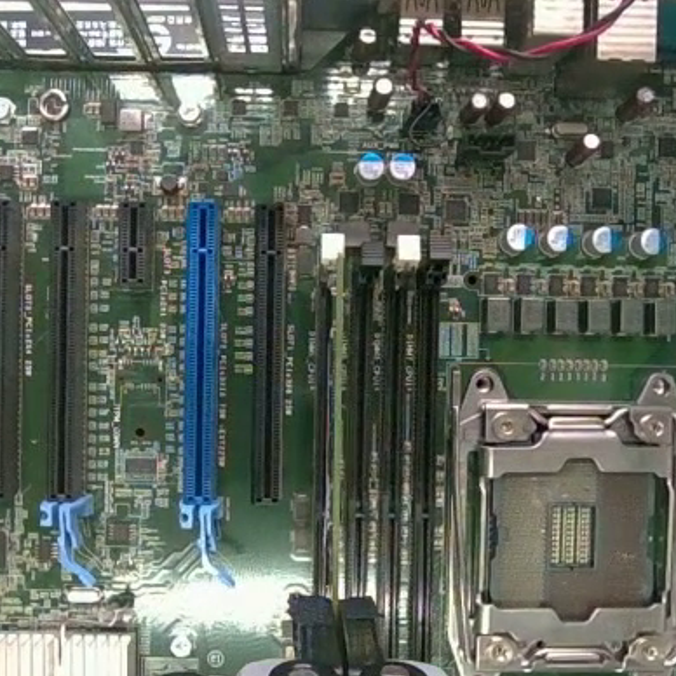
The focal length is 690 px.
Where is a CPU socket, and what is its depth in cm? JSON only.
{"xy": [570, 525], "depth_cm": 21.3}
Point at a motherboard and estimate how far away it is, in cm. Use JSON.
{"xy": [473, 347], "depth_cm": 21.5}
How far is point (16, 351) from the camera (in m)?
0.21
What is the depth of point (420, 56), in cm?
20.7
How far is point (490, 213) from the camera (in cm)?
21.5
